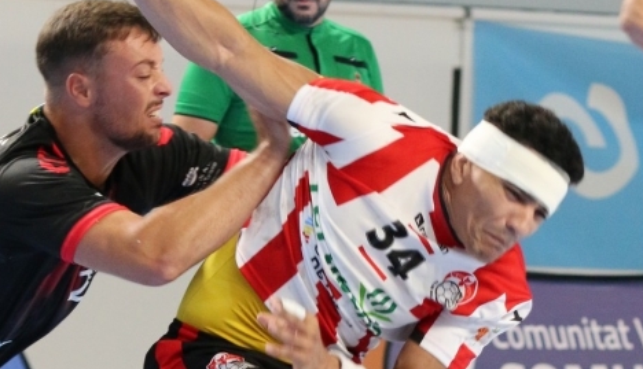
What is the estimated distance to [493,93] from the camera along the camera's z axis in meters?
12.8

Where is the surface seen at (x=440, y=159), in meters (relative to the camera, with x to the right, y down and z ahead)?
(0.31, -0.07, 7.28)

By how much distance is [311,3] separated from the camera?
33.6 ft

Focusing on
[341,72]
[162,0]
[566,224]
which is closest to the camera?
[162,0]

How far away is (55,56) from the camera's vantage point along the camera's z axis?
736 centimetres

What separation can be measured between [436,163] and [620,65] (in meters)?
6.02

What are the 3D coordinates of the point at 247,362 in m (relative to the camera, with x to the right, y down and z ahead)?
(-0.19, 0.47, 7.32)

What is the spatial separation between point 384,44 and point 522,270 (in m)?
5.11

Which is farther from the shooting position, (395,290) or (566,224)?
(566,224)

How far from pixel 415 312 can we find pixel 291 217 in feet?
1.38

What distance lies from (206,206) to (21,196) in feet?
1.50

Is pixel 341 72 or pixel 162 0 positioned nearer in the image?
pixel 162 0

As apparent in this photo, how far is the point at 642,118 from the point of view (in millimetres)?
13181

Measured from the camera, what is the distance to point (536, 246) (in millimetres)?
12799

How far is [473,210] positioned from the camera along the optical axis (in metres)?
7.01

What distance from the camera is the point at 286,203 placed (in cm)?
746

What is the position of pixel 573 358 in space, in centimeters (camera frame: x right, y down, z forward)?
(118, 82, 1293)

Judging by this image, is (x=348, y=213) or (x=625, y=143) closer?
(x=348, y=213)

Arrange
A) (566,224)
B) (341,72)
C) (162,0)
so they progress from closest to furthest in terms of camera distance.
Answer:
(162,0) < (341,72) < (566,224)

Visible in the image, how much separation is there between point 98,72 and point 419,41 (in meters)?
5.50

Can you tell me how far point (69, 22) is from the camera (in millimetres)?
7366

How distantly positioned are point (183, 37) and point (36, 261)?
83cm

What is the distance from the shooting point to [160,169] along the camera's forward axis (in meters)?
7.95
